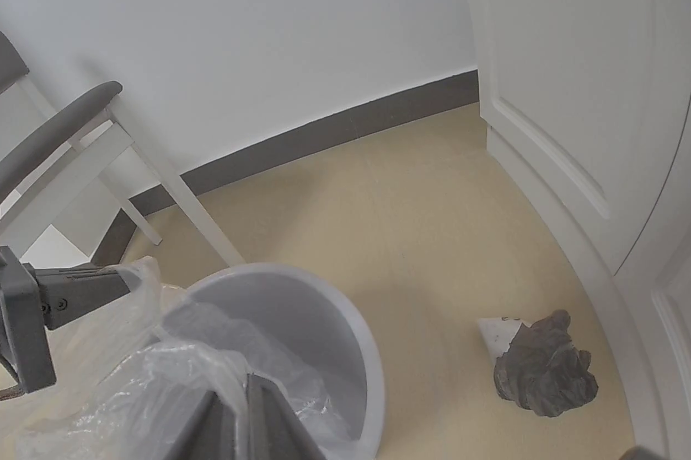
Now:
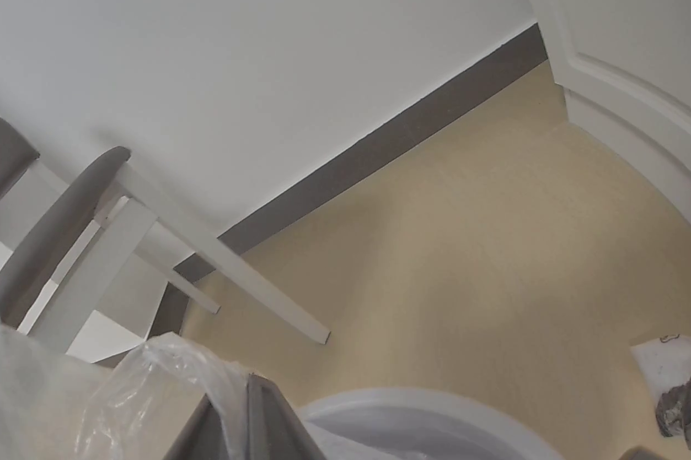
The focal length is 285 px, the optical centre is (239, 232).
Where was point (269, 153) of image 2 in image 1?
[233, 114]
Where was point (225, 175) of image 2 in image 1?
[191, 125]
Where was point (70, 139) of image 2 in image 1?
[58, 62]
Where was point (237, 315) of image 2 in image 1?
[176, 248]
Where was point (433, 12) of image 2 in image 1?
[402, 33]
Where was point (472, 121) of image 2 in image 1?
[410, 130]
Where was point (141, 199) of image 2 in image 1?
[125, 127]
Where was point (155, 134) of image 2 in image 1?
[137, 75]
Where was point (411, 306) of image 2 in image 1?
[315, 257]
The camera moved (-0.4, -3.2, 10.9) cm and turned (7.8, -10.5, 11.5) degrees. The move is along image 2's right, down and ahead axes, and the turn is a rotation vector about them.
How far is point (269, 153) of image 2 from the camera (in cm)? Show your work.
Same point in image 1: (233, 114)
Lens distortion: small
Without the rotation = (233, 114) rotated by (-7.8, 10.5, -11.5) degrees = (266, 155)
Shift in x = 266 - 269 = -3 px, too small to triangulate
Estimated depth ≈ 65.6 cm
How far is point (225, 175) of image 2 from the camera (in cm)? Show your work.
Same point in image 1: (191, 125)
Lens distortion: small
Without the rotation = (191, 125) rotated by (-7.8, 10.5, -11.5) degrees = (229, 175)
Shift in x = 229 - 225 = 4 px, too small to triangulate
Estimated depth ≈ 70.7 cm
